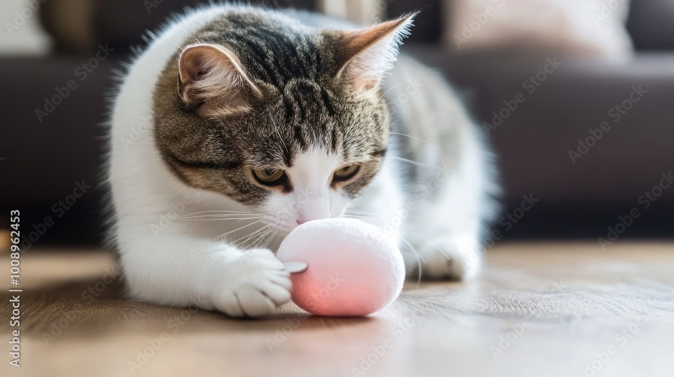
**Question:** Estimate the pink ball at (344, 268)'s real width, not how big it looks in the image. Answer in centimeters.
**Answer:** Approximately 5.8 cm.

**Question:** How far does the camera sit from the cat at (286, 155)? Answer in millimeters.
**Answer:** Approximately 432 mm.

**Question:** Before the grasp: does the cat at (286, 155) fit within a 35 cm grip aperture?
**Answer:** Yes.

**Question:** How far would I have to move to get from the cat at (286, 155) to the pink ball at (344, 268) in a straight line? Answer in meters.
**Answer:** Approximately 0.067 m.

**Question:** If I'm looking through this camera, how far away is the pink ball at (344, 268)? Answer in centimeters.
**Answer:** Approximately 40.0 cm.

